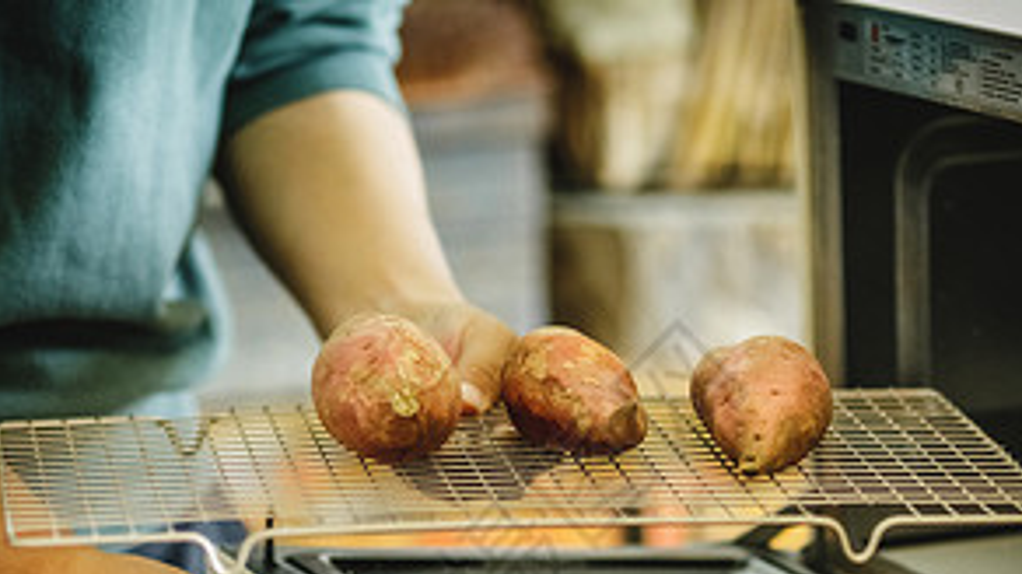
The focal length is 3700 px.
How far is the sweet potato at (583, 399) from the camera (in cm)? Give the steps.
Endpoints: (501, 395), (640, 395)
True size ≈ 6.2 cm
Size in pixels = 640 - 501 = 139 px
Distance = focal length × true size / size in pixels = 3700 × 6.2 / 139 = 165.0 cm
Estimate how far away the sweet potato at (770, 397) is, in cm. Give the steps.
Endpoints: (691, 405), (834, 405)
True size ≈ 6.3 cm
Size in pixels = 834 - 691 = 143 px
Distance = focal length × true size / size in pixels = 3700 × 6.3 / 143 = 163.0 cm
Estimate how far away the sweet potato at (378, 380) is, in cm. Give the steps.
Endpoints: (310, 390), (462, 391)
True size ≈ 6.7 cm
Size in pixels = √((462 - 310)² + (391 - 390)²) = 152 px
Distance = focal length × true size / size in pixels = 3700 × 6.7 / 152 = 163.1 cm
